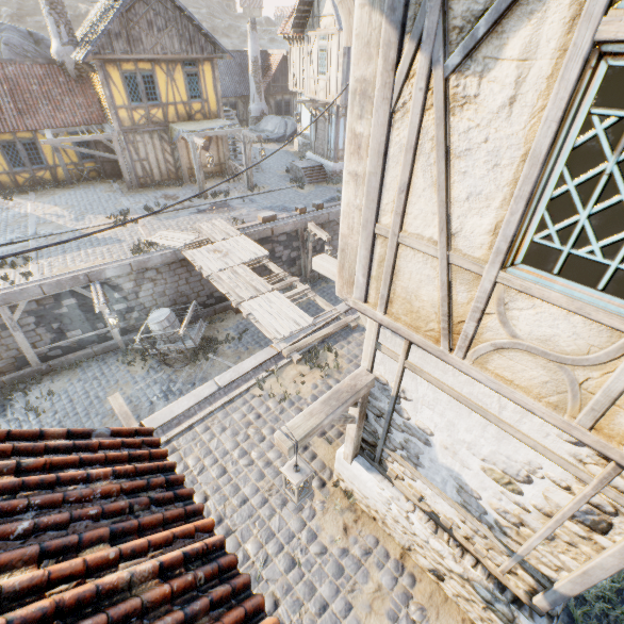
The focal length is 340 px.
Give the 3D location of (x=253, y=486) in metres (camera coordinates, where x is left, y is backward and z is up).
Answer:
(1.08, -6.27, -3.22)

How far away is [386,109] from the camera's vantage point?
270 cm

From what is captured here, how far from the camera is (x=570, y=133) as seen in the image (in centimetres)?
200

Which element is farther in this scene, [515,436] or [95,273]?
[95,273]

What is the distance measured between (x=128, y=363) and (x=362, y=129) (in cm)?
1298

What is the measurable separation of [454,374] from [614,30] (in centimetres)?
279

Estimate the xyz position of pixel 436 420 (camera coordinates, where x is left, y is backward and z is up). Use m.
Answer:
(-1.48, -4.10, -1.30)

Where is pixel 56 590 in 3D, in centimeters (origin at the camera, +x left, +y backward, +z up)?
(151, -198, -165)

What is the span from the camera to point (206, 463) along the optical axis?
6587 millimetres

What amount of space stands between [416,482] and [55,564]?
14.2 ft

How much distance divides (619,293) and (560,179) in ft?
2.61

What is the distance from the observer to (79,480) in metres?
2.71

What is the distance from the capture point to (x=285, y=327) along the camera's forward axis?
30.9 ft

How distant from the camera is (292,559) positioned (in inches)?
212

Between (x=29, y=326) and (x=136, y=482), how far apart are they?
483 inches

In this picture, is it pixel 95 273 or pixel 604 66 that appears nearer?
pixel 604 66

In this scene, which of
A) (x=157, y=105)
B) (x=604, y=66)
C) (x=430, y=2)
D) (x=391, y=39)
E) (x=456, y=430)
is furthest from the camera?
(x=157, y=105)

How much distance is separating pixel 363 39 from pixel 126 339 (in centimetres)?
1392

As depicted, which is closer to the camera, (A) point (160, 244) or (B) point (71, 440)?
(B) point (71, 440)

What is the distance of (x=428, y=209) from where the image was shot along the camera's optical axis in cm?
283

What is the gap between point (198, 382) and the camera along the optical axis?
12353 mm

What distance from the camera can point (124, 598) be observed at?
2144mm

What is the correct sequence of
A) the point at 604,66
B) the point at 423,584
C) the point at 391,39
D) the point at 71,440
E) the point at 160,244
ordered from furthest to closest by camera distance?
the point at 160,244 → the point at 423,584 → the point at 71,440 → the point at 391,39 → the point at 604,66
